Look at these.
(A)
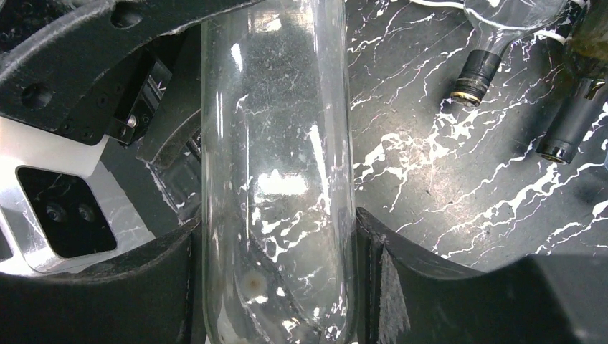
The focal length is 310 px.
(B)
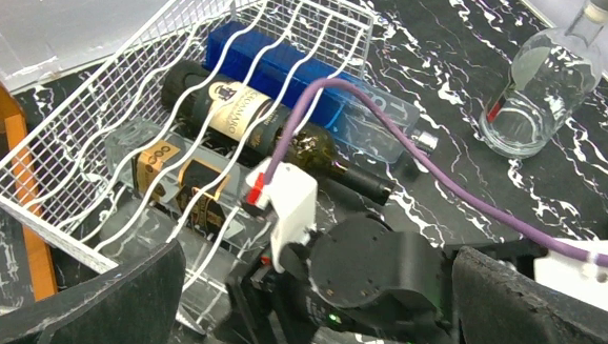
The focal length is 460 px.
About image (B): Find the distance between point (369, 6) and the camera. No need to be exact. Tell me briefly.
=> 731 mm.
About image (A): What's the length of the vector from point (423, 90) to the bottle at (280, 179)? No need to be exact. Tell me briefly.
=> 304 mm or so.
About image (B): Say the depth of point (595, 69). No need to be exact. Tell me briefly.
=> Roughly 473 mm from the viewpoint.
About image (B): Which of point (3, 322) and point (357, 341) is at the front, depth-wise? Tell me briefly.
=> Pretty sure it's point (3, 322).
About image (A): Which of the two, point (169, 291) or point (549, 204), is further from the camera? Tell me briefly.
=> Point (549, 204) sits farther back.
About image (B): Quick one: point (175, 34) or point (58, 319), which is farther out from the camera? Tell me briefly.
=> That's point (175, 34).
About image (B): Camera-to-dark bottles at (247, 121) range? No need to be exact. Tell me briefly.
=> It's 515 mm away.
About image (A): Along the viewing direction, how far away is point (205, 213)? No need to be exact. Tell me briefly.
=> Approximately 114 mm.
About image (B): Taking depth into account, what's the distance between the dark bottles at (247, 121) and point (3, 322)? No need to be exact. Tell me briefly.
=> Somewhere around 441 mm.
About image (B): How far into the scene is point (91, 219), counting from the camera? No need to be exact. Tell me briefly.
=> Close to 532 mm.
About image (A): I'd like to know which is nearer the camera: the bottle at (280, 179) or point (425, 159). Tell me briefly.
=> Looks like the bottle at (280, 179).
